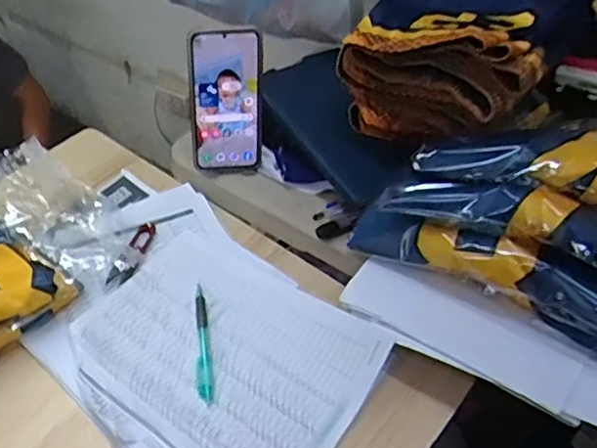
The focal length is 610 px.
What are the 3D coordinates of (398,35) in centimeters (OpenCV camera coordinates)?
(9.5, -18.3, 63.4)

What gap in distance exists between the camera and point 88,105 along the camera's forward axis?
209.4cm

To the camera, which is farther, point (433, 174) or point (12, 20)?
point (12, 20)

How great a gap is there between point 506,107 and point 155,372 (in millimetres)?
416

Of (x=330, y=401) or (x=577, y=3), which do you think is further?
(x=577, y=3)

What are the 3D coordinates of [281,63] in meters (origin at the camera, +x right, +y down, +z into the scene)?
(-0.025, -0.207, 0.813)

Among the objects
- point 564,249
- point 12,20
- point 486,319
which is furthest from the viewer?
point 12,20

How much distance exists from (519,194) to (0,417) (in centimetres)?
51.7

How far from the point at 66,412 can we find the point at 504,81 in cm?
50.9

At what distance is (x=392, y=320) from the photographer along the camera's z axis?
648mm

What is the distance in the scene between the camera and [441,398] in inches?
23.64

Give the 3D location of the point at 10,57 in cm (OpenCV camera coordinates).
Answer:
(-80.6, -46.7, 164.1)

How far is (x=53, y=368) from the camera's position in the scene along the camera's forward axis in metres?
0.561

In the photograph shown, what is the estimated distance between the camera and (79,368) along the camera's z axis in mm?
561

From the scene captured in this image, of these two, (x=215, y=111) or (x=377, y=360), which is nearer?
(x=377, y=360)

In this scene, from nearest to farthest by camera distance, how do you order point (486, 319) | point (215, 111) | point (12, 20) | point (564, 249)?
point (564, 249), point (486, 319), point (215, 111), point (12, 20)

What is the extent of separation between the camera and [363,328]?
23.70 inches

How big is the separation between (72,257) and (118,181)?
5.52 inches

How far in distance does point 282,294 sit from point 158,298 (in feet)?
0.437

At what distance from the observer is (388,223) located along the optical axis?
24.87 inches

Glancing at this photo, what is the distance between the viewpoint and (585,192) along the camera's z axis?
56.1cm

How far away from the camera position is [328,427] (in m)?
0.579

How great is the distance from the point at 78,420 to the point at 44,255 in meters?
0.190
